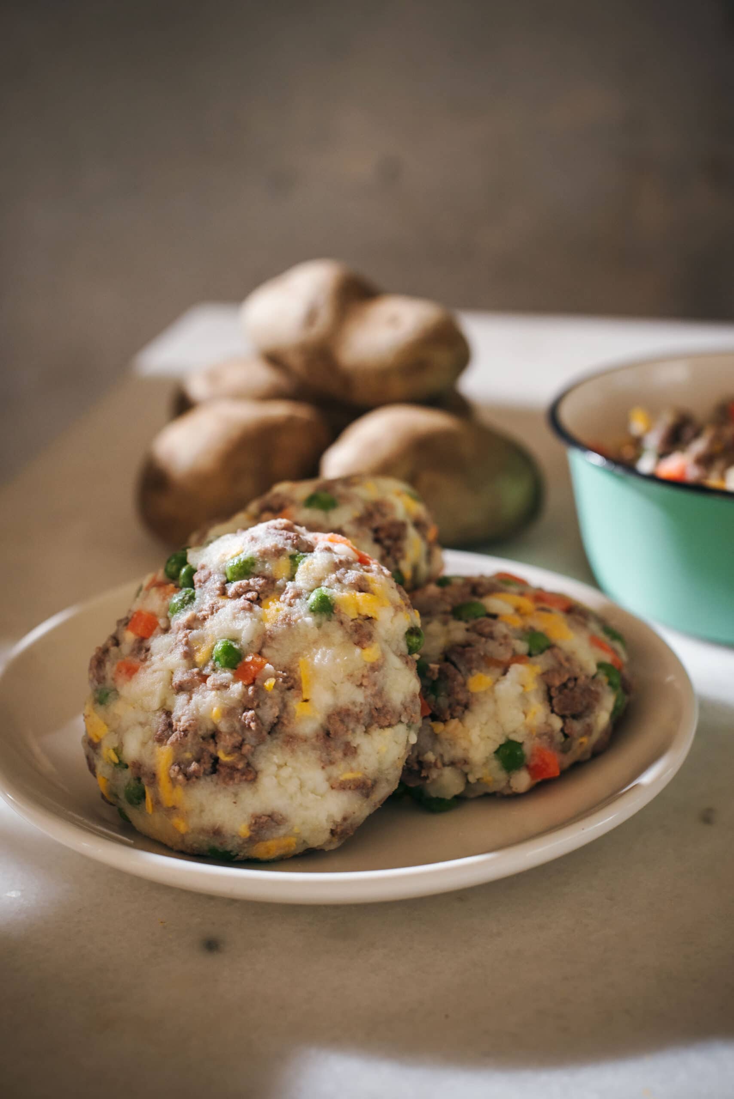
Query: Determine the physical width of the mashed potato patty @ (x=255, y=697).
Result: roughly 3.6 in
